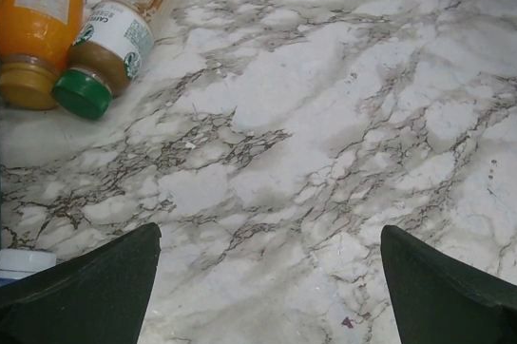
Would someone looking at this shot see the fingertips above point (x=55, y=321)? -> Yes.
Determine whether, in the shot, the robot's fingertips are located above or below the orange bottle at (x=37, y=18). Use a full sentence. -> The robot's fingertips appear below the orange bottle at (x=37, y=18) in the shot.
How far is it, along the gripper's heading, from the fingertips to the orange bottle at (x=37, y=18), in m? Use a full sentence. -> In the pointing direction, the distance still to close between the jaws and the orange bottle at (x=37, y=18) is 0.20 m.
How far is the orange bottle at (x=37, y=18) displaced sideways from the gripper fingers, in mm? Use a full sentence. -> The lateral move that lines the hand up with the orange bottle at (x=37, y=18) is 187 mm left.
